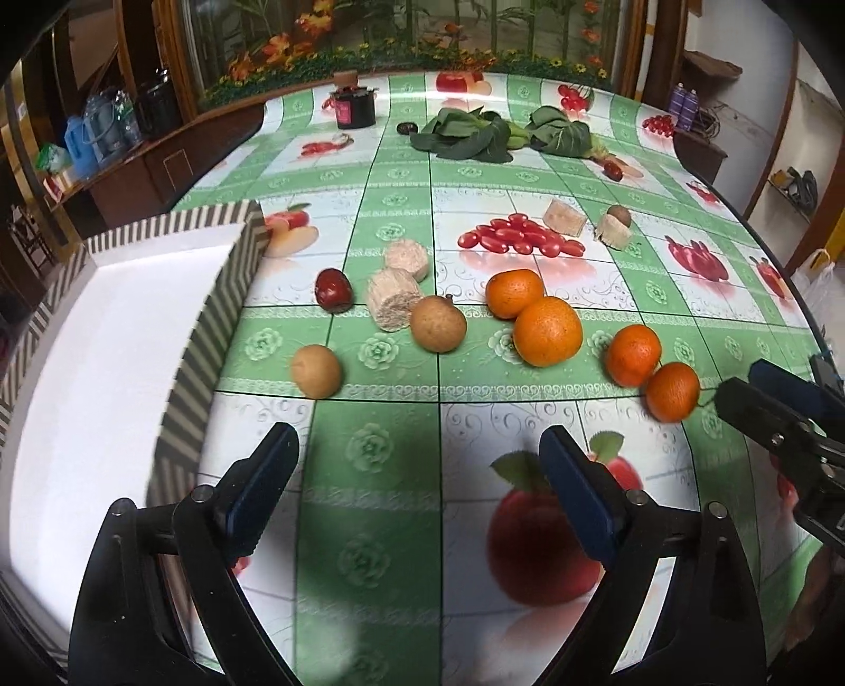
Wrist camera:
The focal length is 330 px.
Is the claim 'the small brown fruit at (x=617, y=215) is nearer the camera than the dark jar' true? yes
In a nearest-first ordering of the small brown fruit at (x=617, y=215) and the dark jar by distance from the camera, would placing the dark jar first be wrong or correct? wrong
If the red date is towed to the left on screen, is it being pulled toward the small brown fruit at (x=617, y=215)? no
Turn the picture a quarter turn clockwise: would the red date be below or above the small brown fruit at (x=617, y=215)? above
